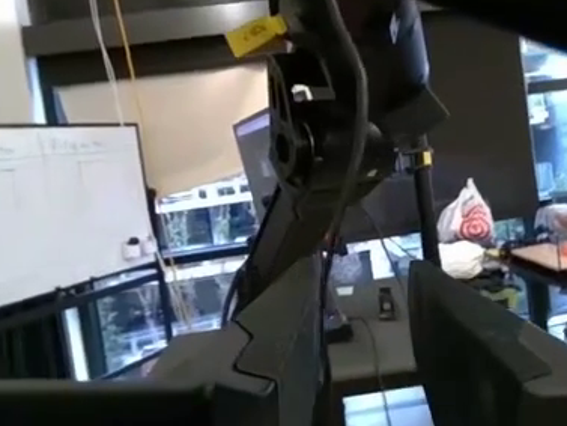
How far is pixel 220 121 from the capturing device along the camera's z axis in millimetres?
3131

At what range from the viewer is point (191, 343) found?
4.320 feet

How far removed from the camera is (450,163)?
316.6 centimetres

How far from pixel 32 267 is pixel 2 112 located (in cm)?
95.4

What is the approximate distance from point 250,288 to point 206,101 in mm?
2803

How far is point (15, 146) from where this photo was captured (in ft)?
8.122

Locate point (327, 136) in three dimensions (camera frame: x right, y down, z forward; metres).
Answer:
(0.027, -0.046, 0.291)

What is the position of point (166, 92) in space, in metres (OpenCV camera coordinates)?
(-0.730, -0.759, 3.090)

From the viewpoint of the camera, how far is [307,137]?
0.296m

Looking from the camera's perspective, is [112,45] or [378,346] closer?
[378,346]

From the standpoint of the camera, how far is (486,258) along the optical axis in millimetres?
2687

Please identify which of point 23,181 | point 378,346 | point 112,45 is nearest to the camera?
point 378,346

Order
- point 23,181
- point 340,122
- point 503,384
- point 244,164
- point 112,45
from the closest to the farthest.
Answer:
point 503,384 → point 340,122 → point 244,164 → point 23,181 → point 112,45

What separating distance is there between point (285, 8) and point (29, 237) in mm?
2580

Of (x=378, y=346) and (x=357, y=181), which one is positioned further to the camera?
(x=378, y=346)

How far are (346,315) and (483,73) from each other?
2625 mm

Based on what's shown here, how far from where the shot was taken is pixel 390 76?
266 millimetres

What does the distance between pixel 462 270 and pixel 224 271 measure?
1.492m

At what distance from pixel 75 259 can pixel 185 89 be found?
120.8 centimetres

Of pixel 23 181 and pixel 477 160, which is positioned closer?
pixel 23 181

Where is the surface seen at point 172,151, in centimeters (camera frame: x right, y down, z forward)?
(-70.0, -39.5, 314.0)

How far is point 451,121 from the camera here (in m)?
3.145

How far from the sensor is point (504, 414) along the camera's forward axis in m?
0.061
